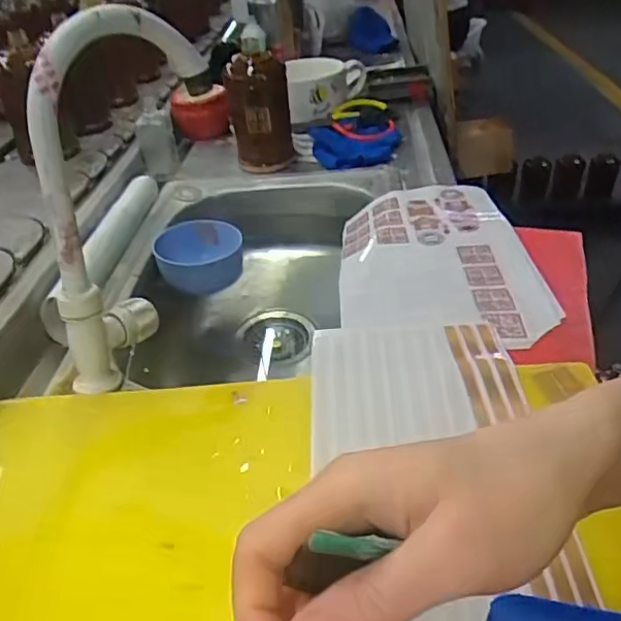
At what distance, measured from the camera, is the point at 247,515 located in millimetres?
389

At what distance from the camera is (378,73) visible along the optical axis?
4.105ft

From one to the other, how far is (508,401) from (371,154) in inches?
21.36

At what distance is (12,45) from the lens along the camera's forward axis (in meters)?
0.831

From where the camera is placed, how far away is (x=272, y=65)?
826mm

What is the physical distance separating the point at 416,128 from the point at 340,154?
0.221 m

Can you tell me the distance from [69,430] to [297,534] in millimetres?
330

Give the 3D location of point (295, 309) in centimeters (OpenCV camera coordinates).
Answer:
(-1.9, -0.1, 73.7)

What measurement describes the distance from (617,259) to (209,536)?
1.489 metres

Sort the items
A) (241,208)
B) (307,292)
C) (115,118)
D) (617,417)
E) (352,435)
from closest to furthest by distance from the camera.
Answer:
(617,417) → (352,435) → (307,292) → (241,208) → (115,118)

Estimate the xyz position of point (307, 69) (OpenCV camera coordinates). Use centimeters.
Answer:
(-0.4, -41.5, 99.4)

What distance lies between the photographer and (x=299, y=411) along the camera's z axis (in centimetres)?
45.6

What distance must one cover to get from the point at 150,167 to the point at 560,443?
2.704 ft

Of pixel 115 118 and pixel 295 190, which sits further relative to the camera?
pixel 115 118

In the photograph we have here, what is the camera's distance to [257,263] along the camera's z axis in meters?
0.819

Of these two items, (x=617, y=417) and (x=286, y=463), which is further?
(x=286, y=463)

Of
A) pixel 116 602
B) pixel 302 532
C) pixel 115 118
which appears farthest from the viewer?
pixel 115 118

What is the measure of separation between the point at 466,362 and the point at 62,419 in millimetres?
339

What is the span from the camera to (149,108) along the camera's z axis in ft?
2.786

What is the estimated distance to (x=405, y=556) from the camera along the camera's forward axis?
0.184 m

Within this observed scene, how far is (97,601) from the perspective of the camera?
1.163ft

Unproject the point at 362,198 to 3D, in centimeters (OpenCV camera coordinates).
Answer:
(7.4, -15.9, 82.2)

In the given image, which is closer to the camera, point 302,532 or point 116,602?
point 302,532
